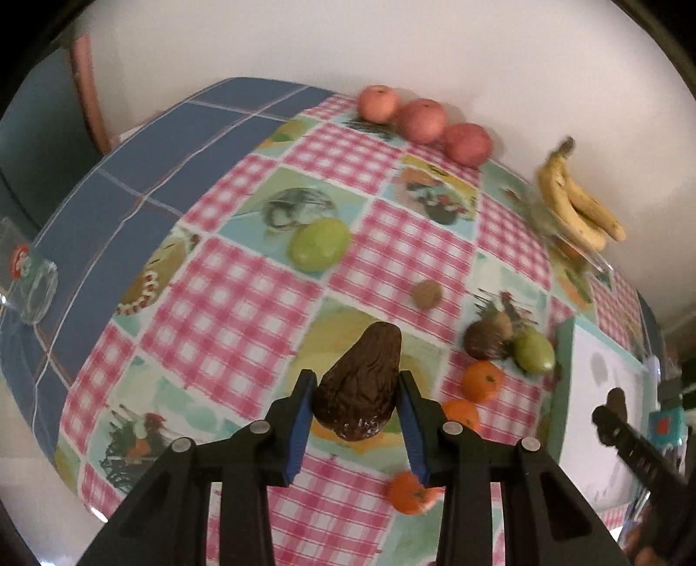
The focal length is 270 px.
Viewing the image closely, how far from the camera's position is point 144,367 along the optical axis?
6.25 inches

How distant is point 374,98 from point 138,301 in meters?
0.387

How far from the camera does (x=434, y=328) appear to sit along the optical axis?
21.8cm

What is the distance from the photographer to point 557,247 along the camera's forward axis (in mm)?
309

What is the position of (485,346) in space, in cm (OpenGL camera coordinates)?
(10.7, -3.3, -19.5)

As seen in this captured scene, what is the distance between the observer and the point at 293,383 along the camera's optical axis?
0.591ft

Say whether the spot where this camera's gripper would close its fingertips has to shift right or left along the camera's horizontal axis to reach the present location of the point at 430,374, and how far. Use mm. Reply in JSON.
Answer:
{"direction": "right", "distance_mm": 62}

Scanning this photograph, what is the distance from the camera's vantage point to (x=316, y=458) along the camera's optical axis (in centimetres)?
16.2

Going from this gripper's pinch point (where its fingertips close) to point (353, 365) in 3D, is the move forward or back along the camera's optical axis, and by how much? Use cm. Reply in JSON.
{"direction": "back", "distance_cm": 3.0}

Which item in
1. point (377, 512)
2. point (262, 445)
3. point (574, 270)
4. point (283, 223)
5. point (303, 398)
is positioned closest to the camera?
point (262, 445)

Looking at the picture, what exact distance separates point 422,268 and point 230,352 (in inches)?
7.05

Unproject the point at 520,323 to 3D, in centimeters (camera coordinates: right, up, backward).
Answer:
(17.4, -1.8, -23.8)

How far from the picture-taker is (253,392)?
0.564 feet

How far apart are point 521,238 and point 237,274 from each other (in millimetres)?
326

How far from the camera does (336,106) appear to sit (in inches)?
13.72

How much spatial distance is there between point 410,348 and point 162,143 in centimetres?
42.0

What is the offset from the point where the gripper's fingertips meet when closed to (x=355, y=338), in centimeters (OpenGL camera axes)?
(0.3, 1.1, -7.2)

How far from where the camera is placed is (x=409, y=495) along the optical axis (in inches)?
5.41

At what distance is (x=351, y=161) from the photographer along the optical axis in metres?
0.280

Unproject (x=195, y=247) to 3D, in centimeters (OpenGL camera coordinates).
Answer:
(-14.2, 5.3, -20.7)

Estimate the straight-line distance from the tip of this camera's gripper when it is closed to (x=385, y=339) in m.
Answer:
0.033

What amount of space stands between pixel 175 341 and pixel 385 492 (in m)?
0.193

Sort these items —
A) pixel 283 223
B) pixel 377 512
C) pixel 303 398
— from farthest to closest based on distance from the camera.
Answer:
pixel 283 223 → pixel 377 512 → pixel 303 398

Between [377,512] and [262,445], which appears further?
[377,512]

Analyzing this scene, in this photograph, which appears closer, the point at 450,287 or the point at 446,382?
the point at 446,382

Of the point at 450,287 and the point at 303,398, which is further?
the point at 450,287

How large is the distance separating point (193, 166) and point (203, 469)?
0.322 m
